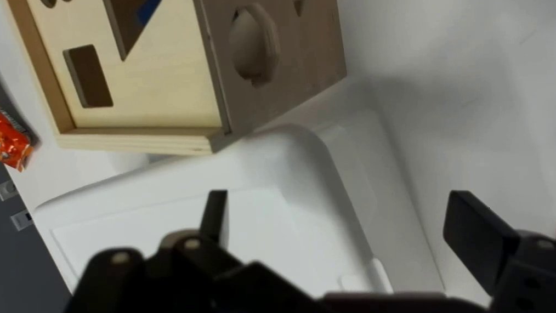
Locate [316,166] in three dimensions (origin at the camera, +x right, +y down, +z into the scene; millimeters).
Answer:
(16, 4, 169)

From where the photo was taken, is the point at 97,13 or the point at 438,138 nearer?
the point at 97,13

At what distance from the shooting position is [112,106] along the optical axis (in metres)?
0.23

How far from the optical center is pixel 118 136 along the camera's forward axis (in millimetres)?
214

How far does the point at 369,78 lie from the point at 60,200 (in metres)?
0.27

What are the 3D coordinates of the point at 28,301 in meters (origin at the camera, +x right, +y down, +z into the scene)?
(-1.047, 0.609, 1.637)

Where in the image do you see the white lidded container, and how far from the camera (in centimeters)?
[267,221], 19.8 centimeters

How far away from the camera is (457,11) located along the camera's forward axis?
0.758 ft

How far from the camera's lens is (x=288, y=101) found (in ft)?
0.74

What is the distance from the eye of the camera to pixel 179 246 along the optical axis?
0.11m

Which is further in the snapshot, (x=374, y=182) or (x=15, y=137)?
(x=15, y=137)

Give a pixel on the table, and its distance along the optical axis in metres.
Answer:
(481, 58), 0.234 metres

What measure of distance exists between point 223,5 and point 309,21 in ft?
0.24

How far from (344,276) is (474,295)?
16.6 cm

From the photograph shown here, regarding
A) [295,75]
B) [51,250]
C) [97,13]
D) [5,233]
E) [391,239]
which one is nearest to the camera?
[97,13]

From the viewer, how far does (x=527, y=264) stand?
0.339 feet

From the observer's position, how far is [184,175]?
0.724 feet

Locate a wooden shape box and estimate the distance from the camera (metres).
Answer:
[168,80], 0.191 metres

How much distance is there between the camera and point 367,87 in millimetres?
277

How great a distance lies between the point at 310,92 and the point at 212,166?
8.0 cm
